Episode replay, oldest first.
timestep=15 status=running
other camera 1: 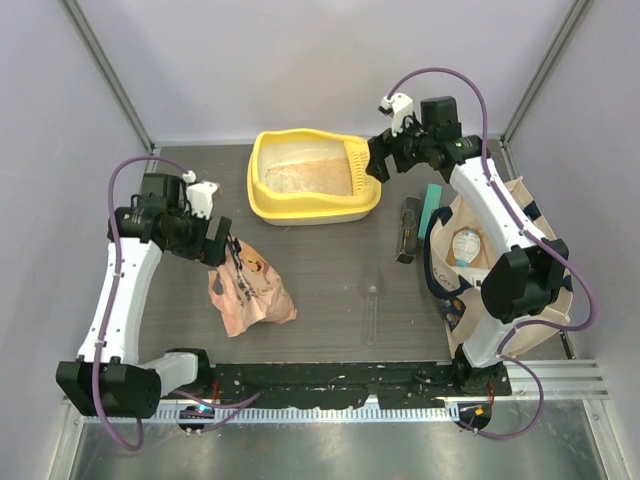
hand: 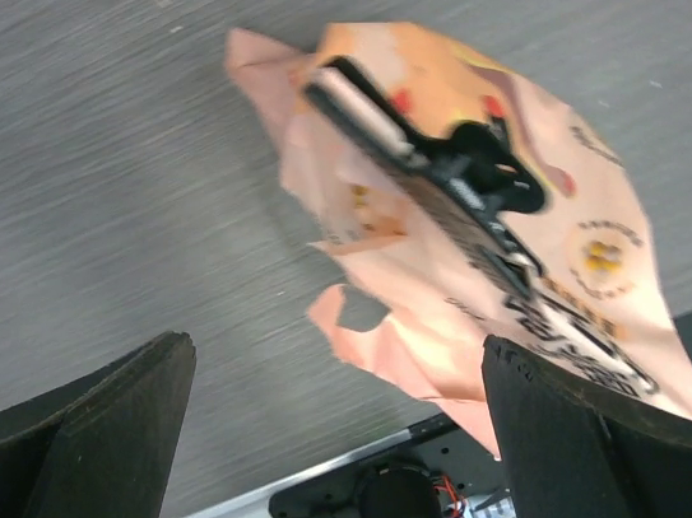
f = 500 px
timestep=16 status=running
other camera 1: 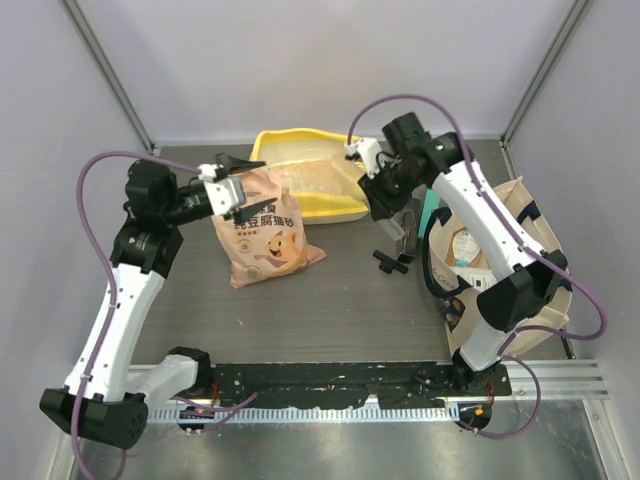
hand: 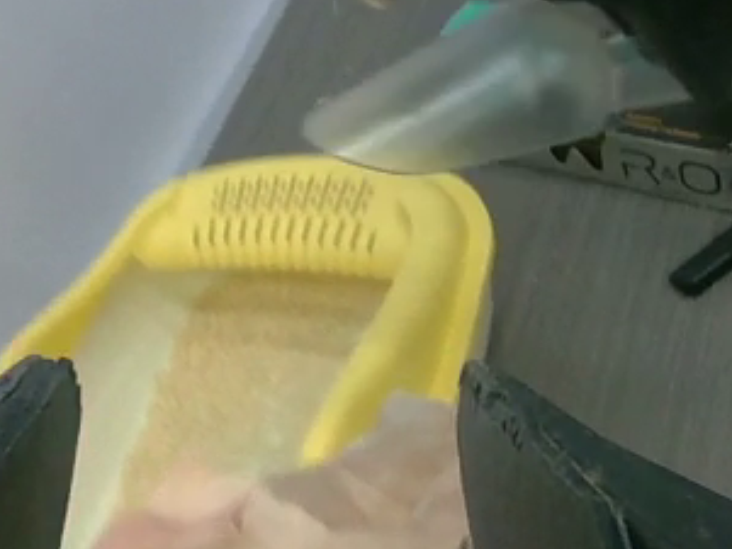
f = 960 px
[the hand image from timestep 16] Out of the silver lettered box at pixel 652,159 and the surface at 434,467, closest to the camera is the surface at 434,467.
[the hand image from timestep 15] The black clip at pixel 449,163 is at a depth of 14.3 cm.
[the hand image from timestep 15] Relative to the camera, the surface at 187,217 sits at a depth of 32.5 cm.
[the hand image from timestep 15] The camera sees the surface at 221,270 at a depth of 33.8 cm.
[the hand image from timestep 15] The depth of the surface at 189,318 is 34.7 cm.
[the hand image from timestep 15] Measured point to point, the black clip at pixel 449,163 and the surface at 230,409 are 29.3 cm apart.
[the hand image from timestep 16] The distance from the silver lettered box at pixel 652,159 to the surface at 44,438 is 50.9 cm.
